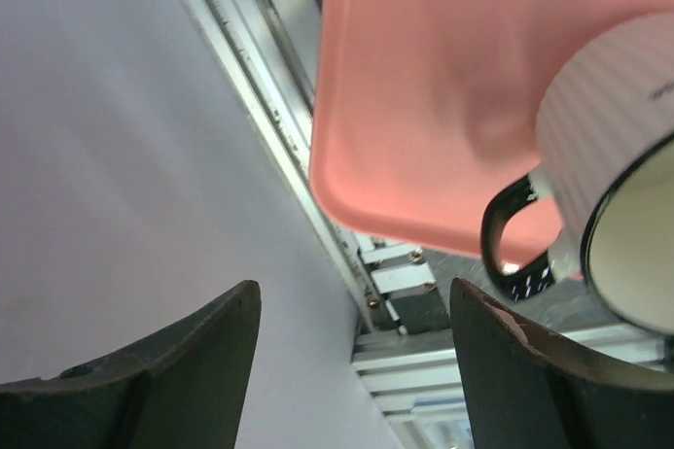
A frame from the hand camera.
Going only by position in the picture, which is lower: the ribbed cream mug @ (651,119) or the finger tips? the finger tips
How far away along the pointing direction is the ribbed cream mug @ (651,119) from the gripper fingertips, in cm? approximately 1.5 centimetres
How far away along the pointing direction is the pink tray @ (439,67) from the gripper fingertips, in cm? approximately 10.0 centimetres
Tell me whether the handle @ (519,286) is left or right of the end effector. right
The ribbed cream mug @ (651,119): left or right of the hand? right
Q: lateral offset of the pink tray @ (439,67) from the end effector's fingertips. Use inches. right 1.6 inches
